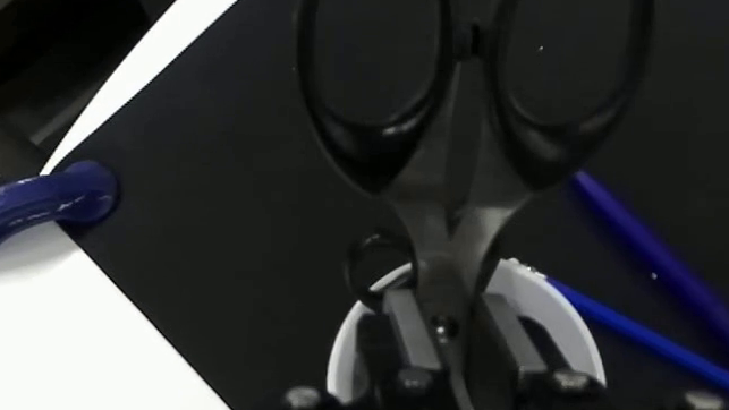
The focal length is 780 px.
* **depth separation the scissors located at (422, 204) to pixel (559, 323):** 3.8 inches.
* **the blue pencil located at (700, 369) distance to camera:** 13.4 inches.
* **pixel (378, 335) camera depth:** 5.8 inches.
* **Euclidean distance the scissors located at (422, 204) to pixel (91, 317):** 9.6 inches.
